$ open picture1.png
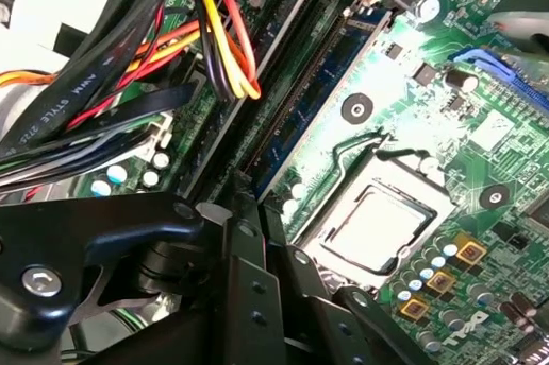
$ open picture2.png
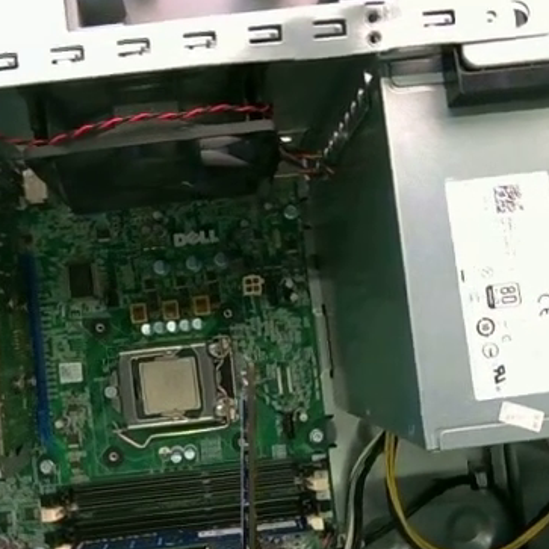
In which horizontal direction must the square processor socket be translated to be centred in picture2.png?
right
